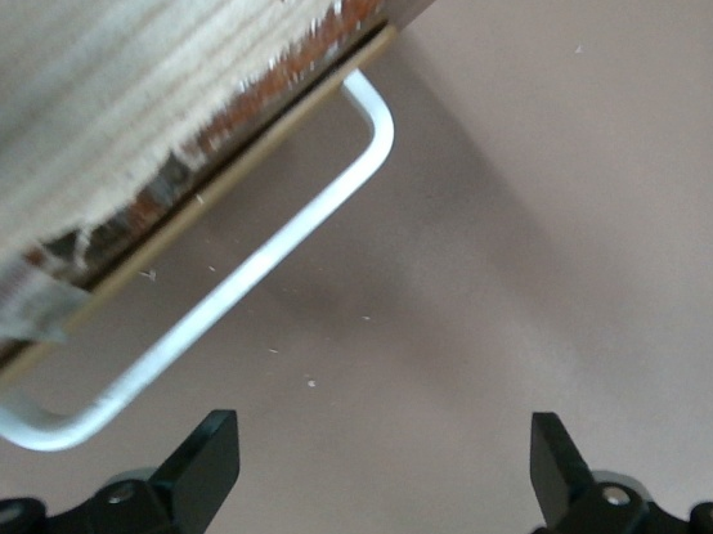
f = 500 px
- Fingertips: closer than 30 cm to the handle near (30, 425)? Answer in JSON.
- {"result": true}
